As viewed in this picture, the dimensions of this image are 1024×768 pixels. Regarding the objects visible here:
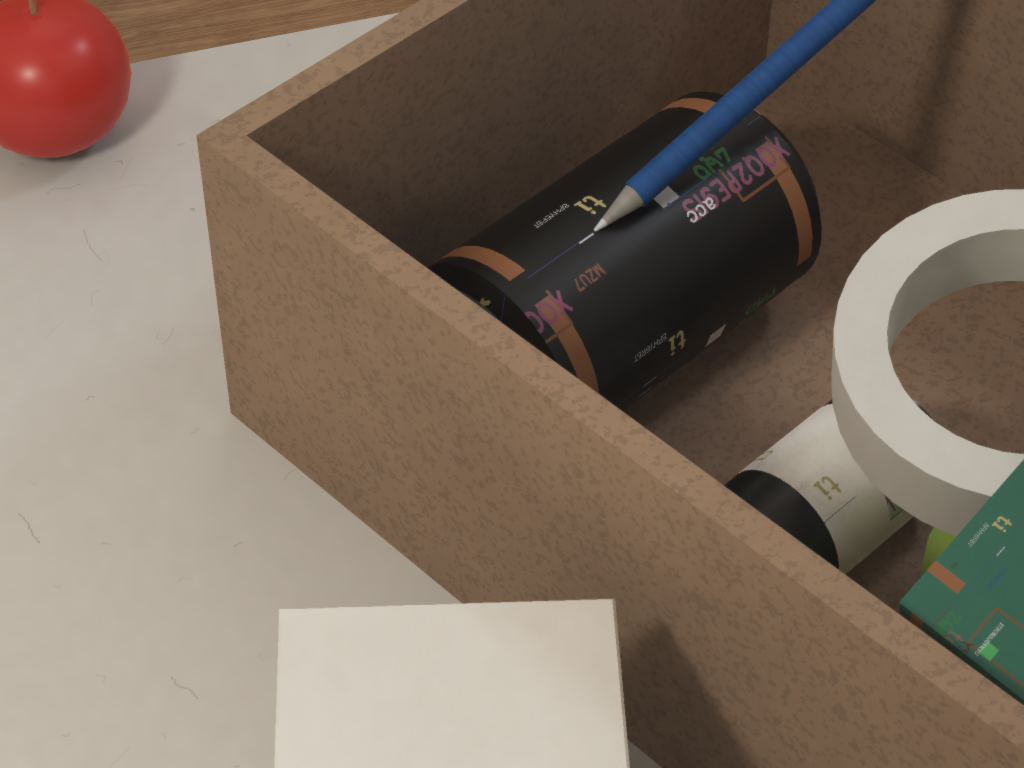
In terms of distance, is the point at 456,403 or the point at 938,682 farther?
the point at 456,403

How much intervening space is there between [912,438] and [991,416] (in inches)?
5.83

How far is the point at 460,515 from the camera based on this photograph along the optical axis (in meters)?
0.706

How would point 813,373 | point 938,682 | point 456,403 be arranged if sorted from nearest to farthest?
point 938,682 → point 456,403 → point 813,373

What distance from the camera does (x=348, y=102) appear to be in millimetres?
728

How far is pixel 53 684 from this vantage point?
2.350 ft

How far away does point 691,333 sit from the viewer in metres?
0.757

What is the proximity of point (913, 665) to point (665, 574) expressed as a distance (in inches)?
3.32

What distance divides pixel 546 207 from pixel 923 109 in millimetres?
170

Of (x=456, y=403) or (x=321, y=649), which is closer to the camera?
(x=321, y=649)

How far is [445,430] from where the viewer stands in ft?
2.247

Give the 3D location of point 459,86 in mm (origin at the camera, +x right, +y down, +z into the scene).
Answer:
(-17, -94, 765)

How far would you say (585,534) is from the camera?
65.7cm

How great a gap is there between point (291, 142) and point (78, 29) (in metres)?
0.157

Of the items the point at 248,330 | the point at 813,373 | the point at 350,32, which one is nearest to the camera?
the point at 248,330

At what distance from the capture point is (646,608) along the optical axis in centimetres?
65.4

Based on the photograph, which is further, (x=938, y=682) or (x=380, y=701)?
(x=380, y=701)

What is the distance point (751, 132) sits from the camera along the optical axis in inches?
30.40

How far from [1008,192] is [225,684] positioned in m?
0.268

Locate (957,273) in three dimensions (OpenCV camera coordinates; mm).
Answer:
(127, -32, 695)

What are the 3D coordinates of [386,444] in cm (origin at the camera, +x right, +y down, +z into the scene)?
(-3.7, 1.8, 71.7)

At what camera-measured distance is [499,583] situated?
711 millimetres

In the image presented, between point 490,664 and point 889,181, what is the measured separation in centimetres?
31.4
